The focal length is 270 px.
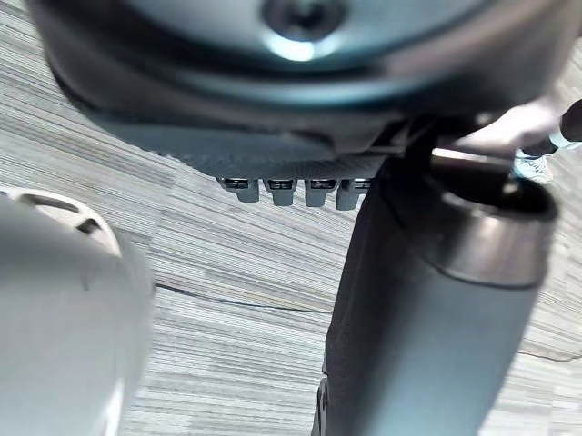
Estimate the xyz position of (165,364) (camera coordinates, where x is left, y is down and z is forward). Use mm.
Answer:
(281, 269, 557)

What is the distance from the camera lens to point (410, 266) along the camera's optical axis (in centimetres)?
4.7

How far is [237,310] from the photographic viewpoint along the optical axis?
60.3cm

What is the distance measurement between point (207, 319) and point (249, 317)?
89 mm

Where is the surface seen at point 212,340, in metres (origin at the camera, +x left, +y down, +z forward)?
(0.195, 0.232, 0.589)

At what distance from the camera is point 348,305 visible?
0.063m

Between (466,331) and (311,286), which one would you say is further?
(311,286)

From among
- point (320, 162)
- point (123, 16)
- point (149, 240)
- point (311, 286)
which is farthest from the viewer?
point (311, 286)

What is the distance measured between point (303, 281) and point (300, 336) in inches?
5.35

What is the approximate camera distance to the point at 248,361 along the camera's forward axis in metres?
0.619

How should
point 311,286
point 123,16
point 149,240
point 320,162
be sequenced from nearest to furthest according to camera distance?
point 123,16 < point 320,162 < point 149,240 < point 311,286

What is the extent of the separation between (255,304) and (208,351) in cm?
13.7

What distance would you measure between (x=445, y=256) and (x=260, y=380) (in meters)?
0.688

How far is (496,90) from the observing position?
48 mm

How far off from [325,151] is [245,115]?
0.062ft

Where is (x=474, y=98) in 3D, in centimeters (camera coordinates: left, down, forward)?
(-3.1, -2.4, 4.8)

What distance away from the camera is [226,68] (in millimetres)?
47

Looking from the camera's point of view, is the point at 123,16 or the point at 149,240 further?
the point at 149,240

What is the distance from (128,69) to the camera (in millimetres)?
49

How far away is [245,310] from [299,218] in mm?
242

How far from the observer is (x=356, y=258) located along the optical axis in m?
0.061

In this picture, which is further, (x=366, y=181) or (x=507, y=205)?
(x=366, y=181)

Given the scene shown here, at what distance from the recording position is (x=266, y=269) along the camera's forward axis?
0.618m
